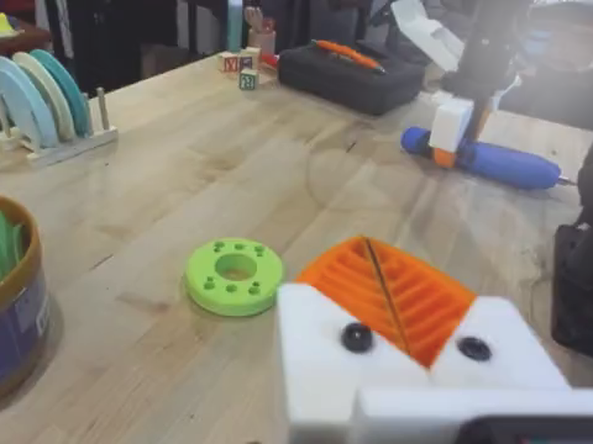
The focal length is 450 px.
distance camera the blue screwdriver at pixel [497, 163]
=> 620mm
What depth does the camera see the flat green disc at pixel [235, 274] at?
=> 413mm
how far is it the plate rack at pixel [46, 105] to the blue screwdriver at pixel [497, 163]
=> 572mm
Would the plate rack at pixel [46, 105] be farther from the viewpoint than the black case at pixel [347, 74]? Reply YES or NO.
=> NO
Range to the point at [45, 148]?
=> 539mm
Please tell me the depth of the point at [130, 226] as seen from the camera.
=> 459mm
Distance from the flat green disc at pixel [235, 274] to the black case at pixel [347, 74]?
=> 516mm
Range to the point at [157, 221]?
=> 471mm
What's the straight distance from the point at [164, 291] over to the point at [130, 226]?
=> 108mm
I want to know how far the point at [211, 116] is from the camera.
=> 720mm
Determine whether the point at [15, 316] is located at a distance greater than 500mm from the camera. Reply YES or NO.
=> NO
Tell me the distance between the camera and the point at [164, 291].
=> 389mm
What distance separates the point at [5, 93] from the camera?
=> 518mm
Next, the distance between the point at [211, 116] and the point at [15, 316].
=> 516mm
